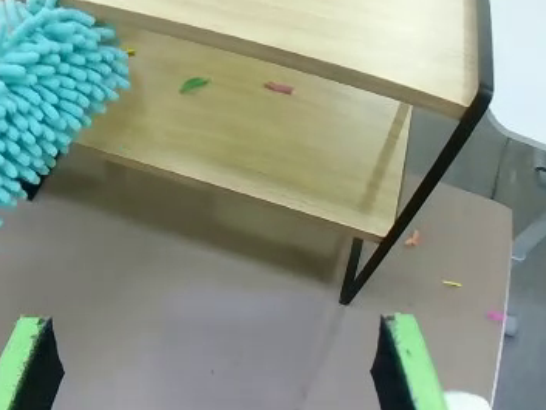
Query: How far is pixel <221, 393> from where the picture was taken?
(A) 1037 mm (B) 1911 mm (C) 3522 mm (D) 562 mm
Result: D
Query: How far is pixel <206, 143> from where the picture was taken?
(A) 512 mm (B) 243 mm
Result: A
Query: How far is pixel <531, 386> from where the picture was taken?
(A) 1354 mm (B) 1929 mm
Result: A
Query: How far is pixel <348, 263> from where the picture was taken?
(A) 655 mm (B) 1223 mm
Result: A
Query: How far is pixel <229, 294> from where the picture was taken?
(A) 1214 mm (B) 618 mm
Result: B
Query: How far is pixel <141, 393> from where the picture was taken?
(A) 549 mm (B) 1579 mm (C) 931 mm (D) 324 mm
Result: A
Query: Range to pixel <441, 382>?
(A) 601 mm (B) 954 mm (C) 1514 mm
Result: A
